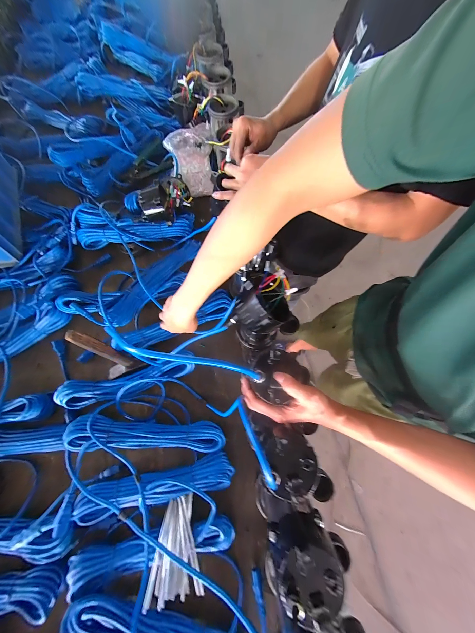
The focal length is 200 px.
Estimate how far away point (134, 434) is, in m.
0.45
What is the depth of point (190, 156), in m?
0.64
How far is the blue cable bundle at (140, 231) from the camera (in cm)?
63.3
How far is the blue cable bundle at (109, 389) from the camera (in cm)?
53.1
